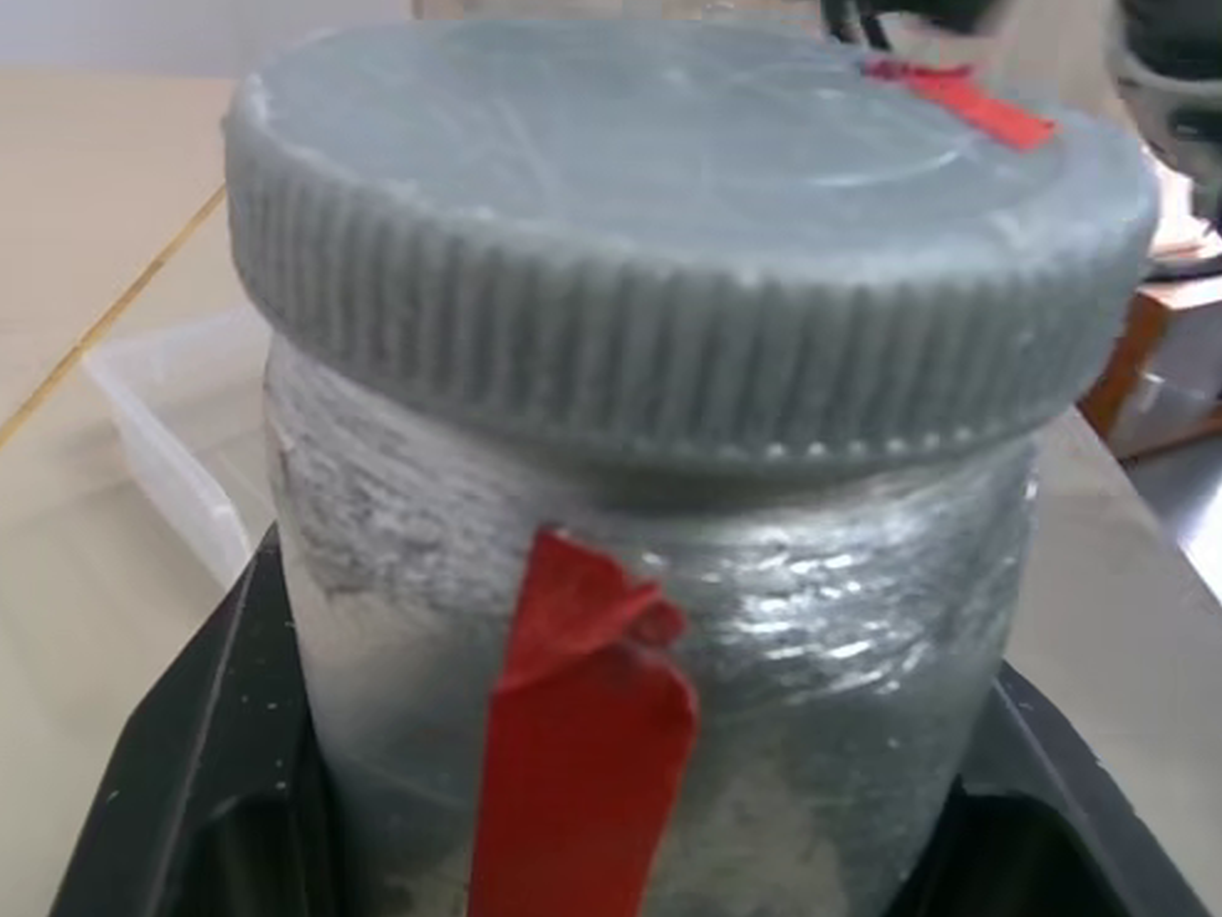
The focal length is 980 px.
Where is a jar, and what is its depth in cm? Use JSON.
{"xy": [687, 296], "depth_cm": 4.8}
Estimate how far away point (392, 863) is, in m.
0.062
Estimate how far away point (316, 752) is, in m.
0.063
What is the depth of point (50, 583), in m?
0.283
